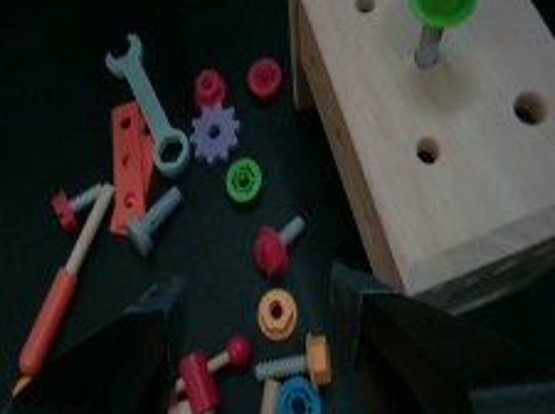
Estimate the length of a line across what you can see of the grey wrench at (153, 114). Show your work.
Actual span: about 12.5 cm
Edges: (124, 55), (181, 171)
Apparent span = sqrt((181 - 124)^2 + (171 - 55)^2) = 129 px
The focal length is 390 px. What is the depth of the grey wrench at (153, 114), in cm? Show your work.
Distance = focal length * actual span / apparent span = 390 * 12.5 / 129 = 37.8 cm
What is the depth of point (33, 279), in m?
0.365
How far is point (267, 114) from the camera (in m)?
0.376
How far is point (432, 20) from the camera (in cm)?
20.1
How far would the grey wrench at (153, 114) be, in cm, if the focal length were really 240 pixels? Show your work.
Distance = focal length * actual span / apparent span = 240 * 12.5 / 129 = 23.3 cm
